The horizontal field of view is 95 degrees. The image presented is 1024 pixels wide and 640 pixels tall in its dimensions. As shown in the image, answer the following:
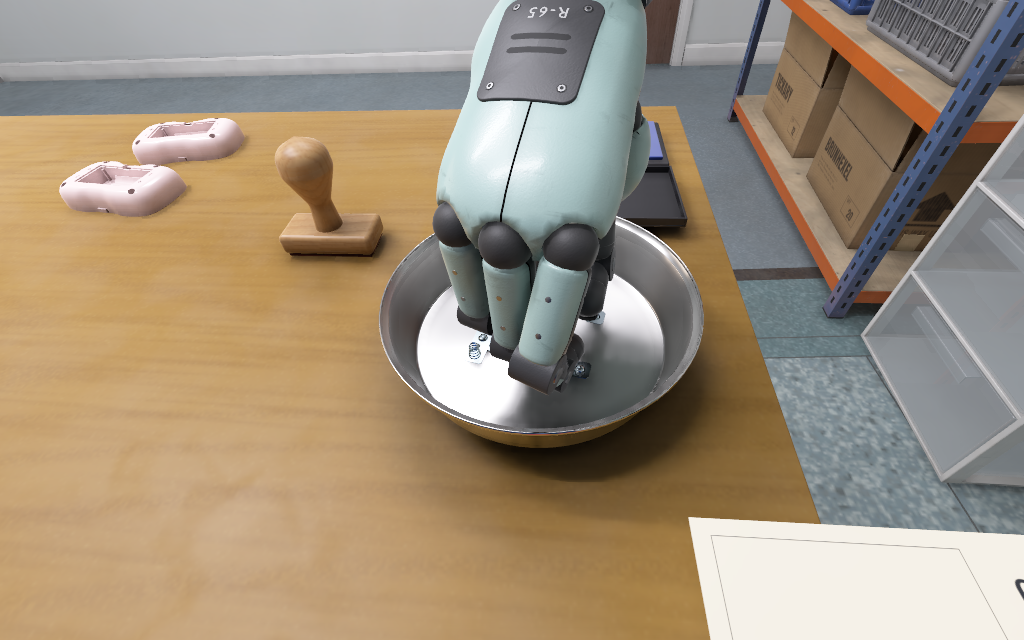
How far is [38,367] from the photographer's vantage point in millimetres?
264

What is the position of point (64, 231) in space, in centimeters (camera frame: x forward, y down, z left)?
(35.7, -6.7, 33.9)

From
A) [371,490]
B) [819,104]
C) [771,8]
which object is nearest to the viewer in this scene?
[371,490]

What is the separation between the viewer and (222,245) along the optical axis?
334mm

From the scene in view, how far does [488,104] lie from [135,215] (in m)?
0.355

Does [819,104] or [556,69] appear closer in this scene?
[556,69]

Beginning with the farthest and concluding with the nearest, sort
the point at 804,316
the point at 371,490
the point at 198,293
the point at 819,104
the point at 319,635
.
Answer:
the point at 819,104 → the point at 804,316 → the point at 198,293 → the point at 371,490 → the point at 319,635

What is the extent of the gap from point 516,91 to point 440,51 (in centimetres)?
280.7

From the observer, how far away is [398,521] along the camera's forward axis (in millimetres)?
195

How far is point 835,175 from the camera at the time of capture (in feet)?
4.437

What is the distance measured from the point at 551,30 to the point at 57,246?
0.397 m

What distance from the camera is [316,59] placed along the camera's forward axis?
2.638 meters

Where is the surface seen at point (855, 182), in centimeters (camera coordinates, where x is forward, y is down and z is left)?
(125.4, -36.6, -91.3)

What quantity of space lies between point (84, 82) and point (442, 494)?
3918mm

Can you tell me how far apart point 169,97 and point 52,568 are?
10.493ft

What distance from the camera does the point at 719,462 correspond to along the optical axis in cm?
20.5

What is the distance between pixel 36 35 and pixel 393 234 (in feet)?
12.678

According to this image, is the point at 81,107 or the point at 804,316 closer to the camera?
the point at 804,316

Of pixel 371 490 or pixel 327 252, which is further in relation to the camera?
pixel 327 252

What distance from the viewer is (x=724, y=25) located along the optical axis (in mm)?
2359

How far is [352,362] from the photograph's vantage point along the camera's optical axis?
0.835ft

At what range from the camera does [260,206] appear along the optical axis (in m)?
0.366

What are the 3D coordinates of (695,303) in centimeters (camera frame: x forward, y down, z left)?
(21.6, -0.8, -8.4)
